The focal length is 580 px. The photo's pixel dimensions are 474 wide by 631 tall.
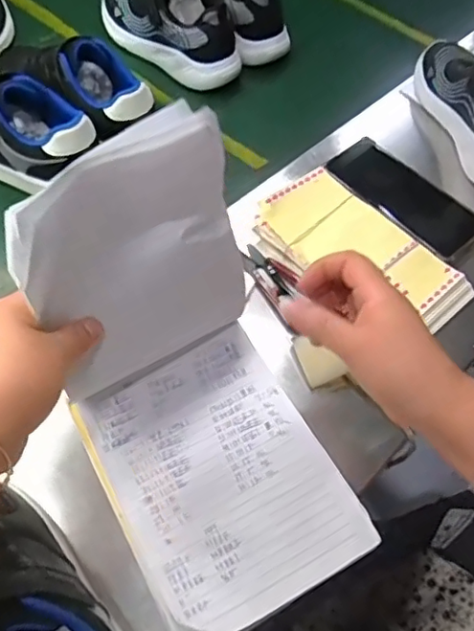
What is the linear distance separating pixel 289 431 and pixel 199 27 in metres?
0.469

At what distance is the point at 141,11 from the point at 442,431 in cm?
61.7

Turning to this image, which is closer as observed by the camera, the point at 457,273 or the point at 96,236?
the point at 96,236

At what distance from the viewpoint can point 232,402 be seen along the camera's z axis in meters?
0.452

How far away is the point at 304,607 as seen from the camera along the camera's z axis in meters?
0.579

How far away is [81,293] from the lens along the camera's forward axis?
0.337m

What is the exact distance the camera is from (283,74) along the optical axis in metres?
0.740

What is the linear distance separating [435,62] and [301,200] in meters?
0.248

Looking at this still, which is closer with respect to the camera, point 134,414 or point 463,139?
point 134,414

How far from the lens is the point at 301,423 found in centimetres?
44.1

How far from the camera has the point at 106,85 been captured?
25.00 inches

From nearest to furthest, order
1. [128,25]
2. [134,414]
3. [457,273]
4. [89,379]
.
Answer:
[89,379] → [134,414] → [457,273] → [128,25]

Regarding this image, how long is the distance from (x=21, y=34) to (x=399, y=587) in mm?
785

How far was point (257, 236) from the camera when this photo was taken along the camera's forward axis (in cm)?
56.3

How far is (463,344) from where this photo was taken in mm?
509

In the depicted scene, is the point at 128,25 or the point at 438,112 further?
the point at 128,25

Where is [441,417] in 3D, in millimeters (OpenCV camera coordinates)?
(117, 59, 330)

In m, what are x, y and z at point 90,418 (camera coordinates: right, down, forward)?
(-0.109, 0.077, 0.432)

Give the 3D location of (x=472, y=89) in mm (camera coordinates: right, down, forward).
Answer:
(235, -225, 581)

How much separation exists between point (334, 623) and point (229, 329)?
1.042ft

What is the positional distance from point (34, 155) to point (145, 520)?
0.360 metres

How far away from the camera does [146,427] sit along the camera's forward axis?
1.427ft

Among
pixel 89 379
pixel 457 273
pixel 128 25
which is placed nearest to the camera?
pixel 89 379
